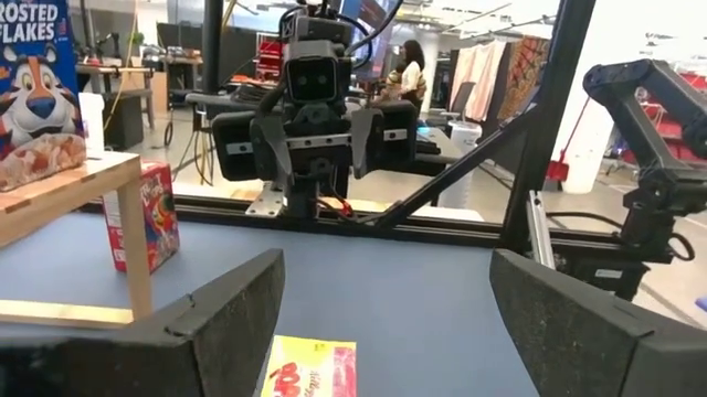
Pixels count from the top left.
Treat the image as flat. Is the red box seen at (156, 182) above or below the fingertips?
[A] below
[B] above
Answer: [B]
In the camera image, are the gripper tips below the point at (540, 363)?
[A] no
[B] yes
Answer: [A]
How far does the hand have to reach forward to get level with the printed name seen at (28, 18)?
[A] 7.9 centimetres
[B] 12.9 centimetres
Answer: [B]
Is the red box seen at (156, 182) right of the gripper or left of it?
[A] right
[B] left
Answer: [B]
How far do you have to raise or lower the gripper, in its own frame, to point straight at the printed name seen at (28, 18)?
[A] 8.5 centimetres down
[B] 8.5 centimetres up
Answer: [B]
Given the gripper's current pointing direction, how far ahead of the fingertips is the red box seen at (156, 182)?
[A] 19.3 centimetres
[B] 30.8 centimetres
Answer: [B]
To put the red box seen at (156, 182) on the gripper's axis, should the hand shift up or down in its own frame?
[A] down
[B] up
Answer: [A]
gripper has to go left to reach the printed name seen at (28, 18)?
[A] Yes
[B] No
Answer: [A]
